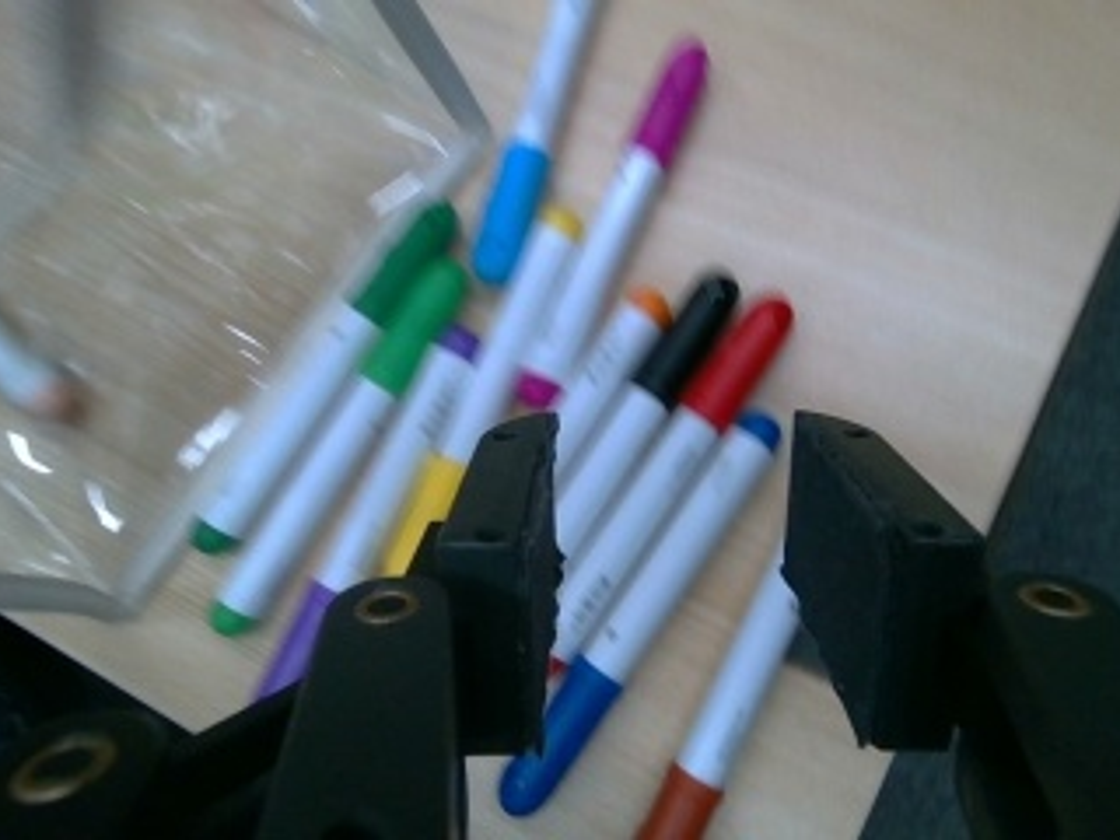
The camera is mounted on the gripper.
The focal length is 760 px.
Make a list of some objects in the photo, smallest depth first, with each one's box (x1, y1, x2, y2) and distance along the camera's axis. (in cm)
1. blue marker: [497, 413, 780, 816], 21.6 cm
2. yellow marker: [378, 455, 466, 578], 23.0 cm
3. red marker: [553, 294, 794, 662], 23.0 cm
4. purple marker: [256, 326, 476, 696], 23.1 cm
5. green marker: [210, 259, 469, 637], 23.5 cm
6. orange marker: [525, 287, 672, 480], 23.6 cm
7. green marker: [189, 203, 458, 553], 23.7 cm
8. blue marker: [472, 0, 598, 284], 24.5 cm
9. pink marker: [518, 38, 707, 410], 25.0 cm

